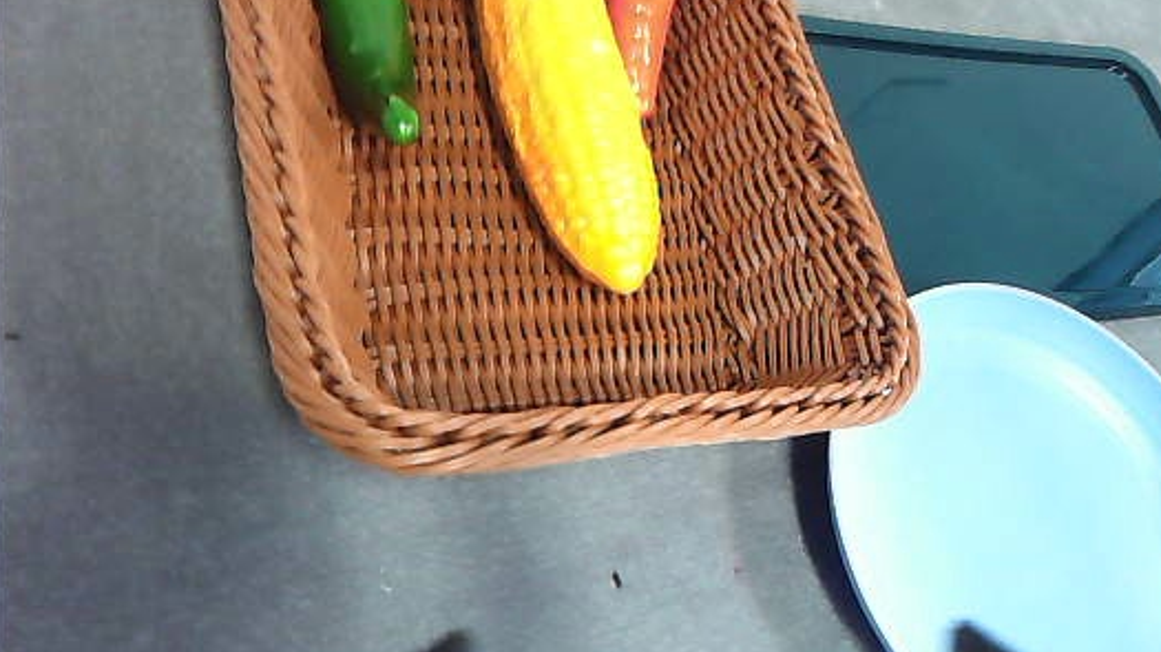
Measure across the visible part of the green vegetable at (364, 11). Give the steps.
Physical size ≈ 2.7 cm
Endpoints: (321, 16), (407, 7)
Size in the image = √((407 − 321)² + (16 − 7)²) = 86 px
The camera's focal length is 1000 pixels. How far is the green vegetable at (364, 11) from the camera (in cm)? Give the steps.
Depth = focal length × physical size / size in the image = 1000 × 2.7 / 86 = 31.4 cm
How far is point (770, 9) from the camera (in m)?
0.374
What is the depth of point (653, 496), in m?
0.338
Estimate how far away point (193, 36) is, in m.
0.339
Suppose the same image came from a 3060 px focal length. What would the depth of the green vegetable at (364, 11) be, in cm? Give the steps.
Depth = focal length × physical size / size in the image = 3060 × 2.7 / 86 = 96.1 cm
